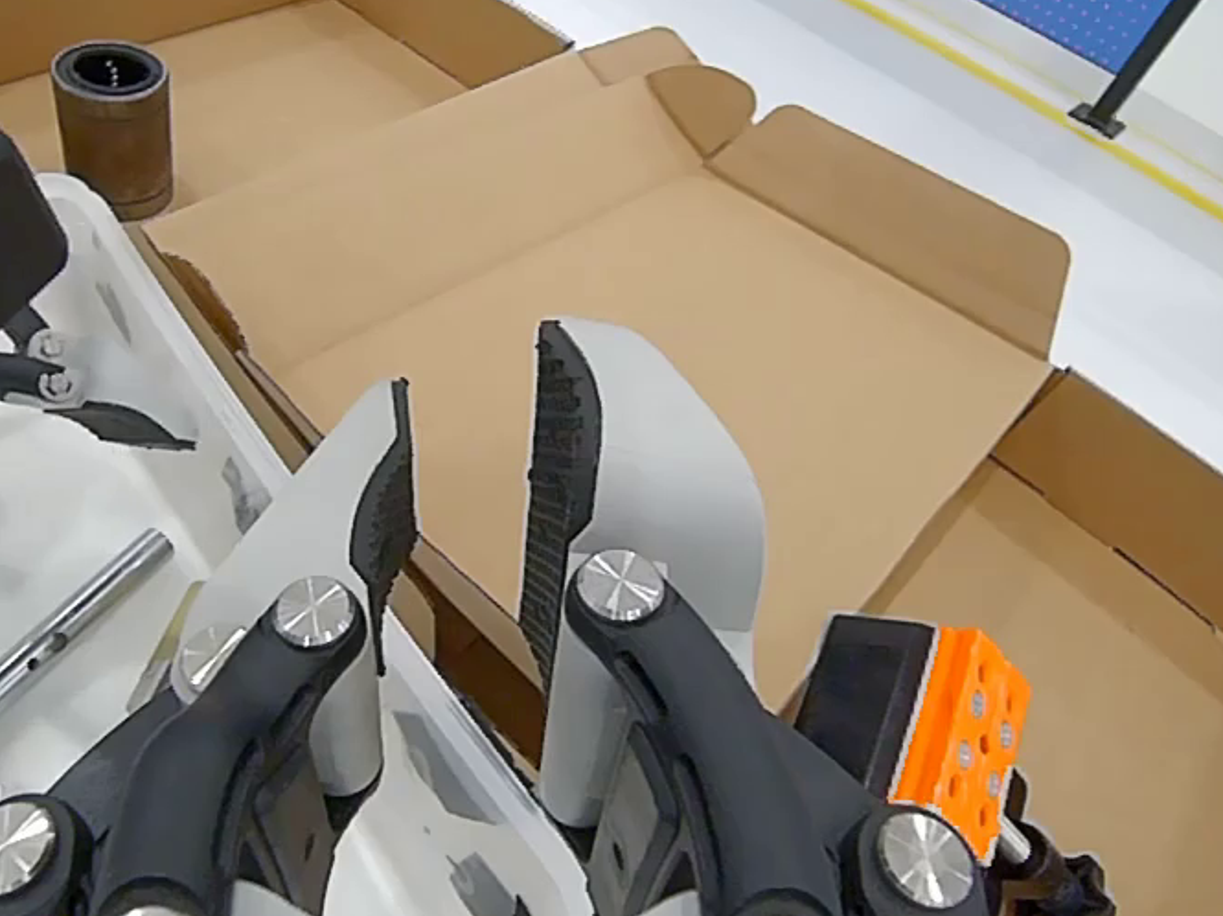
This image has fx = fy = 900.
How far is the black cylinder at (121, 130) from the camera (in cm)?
40.0
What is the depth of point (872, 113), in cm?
204.1
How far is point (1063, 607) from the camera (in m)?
0.398
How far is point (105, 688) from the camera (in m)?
0.297
